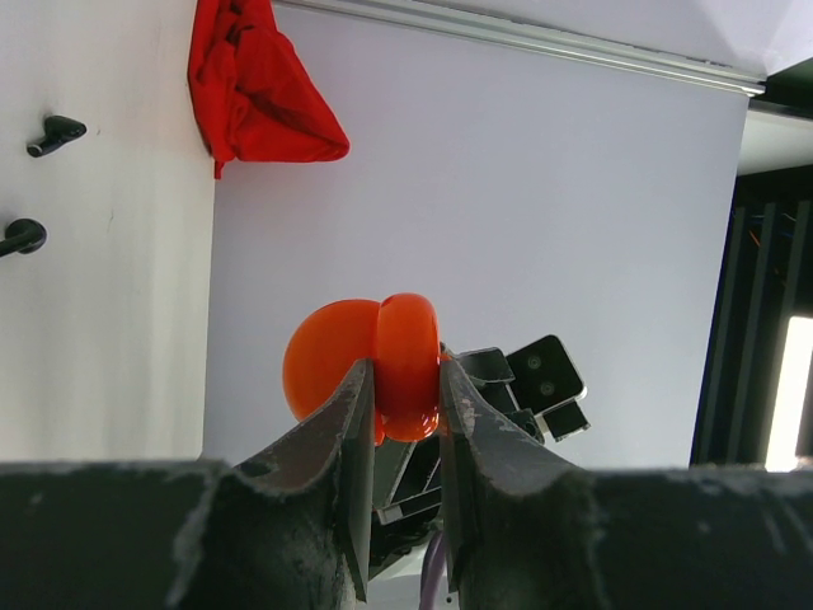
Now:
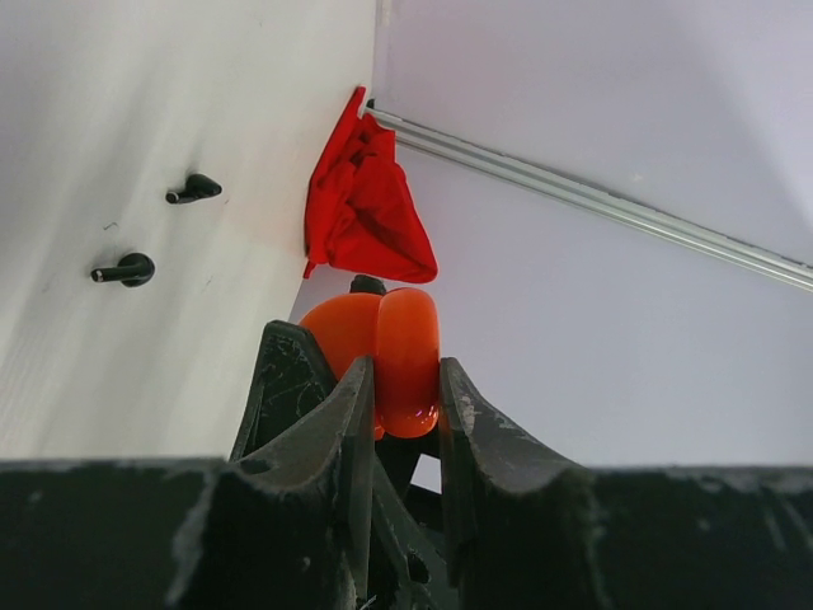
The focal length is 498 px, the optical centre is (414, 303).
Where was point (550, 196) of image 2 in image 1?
[451, 35]
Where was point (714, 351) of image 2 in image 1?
[630, 166]
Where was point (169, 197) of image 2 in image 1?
[31, 151]
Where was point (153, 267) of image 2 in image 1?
[42, 229]
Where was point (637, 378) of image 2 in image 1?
[561, 207]
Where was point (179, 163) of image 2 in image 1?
[27, 106]
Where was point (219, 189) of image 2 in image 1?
[83, 128]
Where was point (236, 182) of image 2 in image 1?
[101, 110]
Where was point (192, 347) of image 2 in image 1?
[118, 285]
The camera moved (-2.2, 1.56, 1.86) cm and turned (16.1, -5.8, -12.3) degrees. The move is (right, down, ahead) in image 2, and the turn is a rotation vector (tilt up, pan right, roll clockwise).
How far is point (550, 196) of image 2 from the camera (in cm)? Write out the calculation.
Same point in image 1: (451, 35)
Lens distortion: small
Corrected for the turn = (451, 35) rotated by (-16.1, 5.8, 12.3) degrees = (534, 209)
Shift in x = 534 - 550 = -16 px
Pixels from centre = 534 - 414 = 120 px
Depth = (focal length × move right - pixels from centre × move ahead) / shift = (498 × (-2.2) - 120 × 1.86) / (-16) = (-1095.6 - 223.2) / (-16) = -1318.8 / (-16) = 82.4 cm
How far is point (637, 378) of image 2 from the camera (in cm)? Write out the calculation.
Same point in image 1: (561, 207)
Lens distortion: small
Corrected for the turn = (561, 207) rotated by (-16.1, 5.8, 12.3) degrees = (619, 386)
Shift in x = 619 - 637 = -18 px
Pixels from centre = 619 - 414 = 205 px
Depth = (focal length × move right - pixels from centre × move ahead) / shift = (498 × (-2.2) - 205 × 1.86) / (-18) = (-1095.6 - 381.3) / (-18) = -1476.9 / (-18) = 82.1 cm
